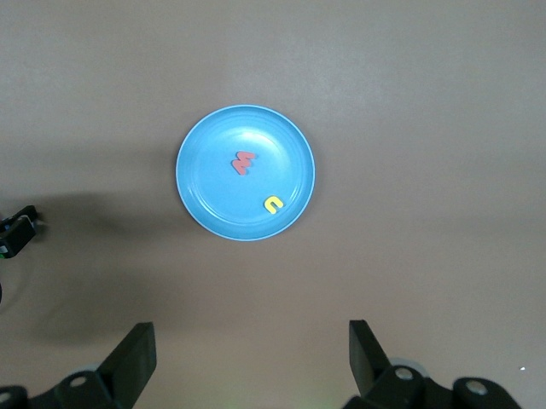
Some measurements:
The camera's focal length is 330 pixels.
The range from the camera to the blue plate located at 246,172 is 0.489 m.
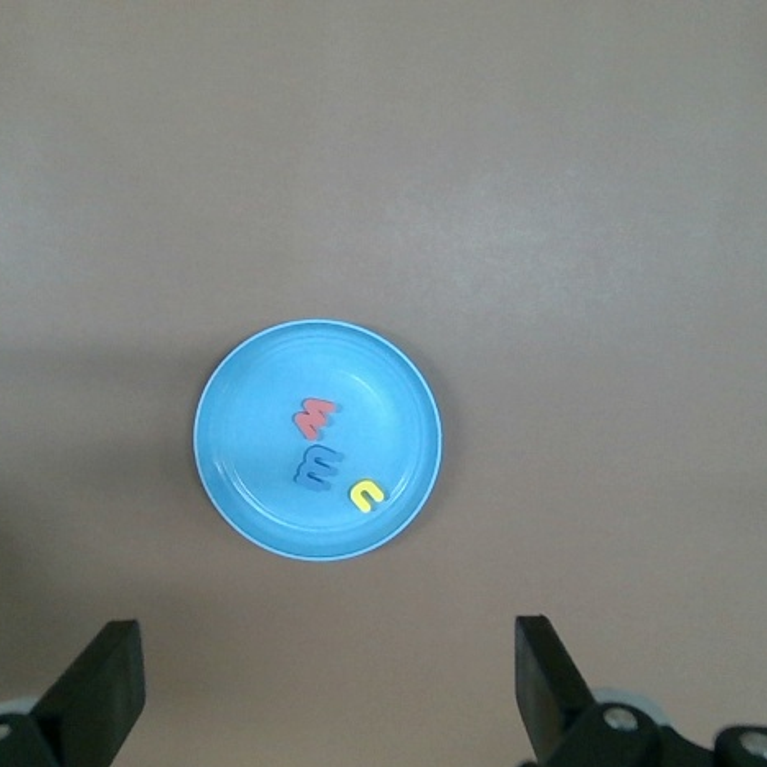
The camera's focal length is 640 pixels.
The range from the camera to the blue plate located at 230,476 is 0.525 m.
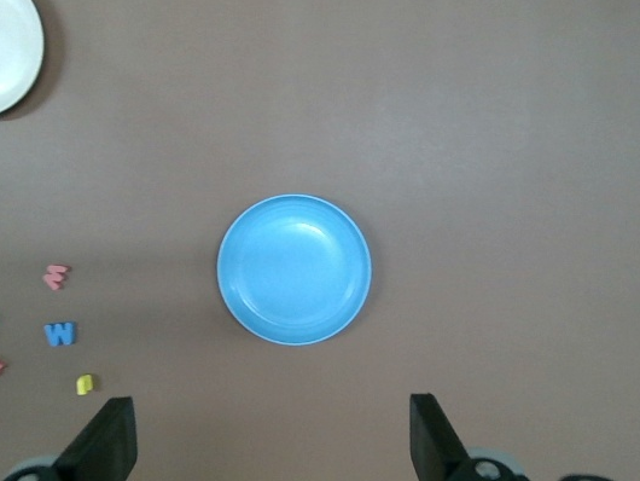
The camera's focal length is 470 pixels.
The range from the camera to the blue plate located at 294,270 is 0.623 m.
